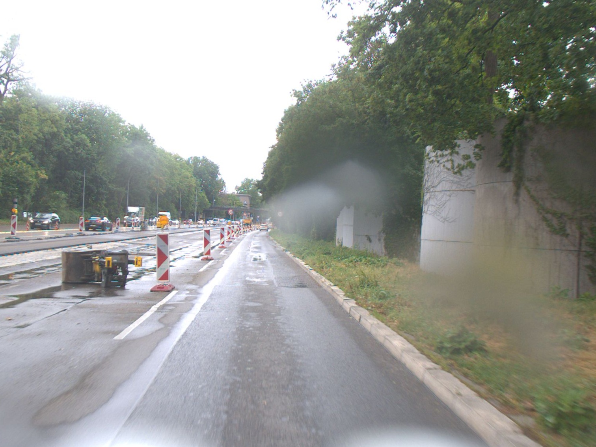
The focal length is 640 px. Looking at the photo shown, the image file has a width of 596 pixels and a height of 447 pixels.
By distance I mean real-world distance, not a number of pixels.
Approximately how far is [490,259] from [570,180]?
107 inches

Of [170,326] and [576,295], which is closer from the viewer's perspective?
[170,326]

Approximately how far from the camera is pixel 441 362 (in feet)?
22.3

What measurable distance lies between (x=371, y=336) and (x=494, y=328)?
1.69 metres

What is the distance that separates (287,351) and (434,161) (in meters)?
14.4

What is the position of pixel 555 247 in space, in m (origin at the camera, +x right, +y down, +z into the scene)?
(5.86, 0.53, 14.72)

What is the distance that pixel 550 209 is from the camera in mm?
14786

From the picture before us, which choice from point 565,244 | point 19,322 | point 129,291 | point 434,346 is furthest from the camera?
point 565,244

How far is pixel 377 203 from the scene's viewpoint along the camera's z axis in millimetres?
27041

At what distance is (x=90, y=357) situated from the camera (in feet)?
23.3

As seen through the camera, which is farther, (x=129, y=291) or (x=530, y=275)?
(x=530, y=275)

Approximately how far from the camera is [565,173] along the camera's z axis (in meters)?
14.6

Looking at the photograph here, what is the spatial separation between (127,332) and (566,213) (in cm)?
1039

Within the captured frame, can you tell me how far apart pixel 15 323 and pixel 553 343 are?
24.0 feet

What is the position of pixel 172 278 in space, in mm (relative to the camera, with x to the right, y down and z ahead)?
(-3434, 1416, 17213)

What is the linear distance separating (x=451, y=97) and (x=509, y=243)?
360 cm

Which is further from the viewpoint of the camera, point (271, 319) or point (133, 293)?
point (133, 293)

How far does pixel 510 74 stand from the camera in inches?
693

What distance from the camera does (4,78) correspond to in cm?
5722

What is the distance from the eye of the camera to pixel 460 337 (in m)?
7.41

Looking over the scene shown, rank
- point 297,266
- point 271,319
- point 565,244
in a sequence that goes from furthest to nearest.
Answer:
point 297,266
point 565,244
point 271,319

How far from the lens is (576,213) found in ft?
47.5

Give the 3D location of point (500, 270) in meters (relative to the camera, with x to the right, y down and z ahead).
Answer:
(4.97, 1.09, 15.83)
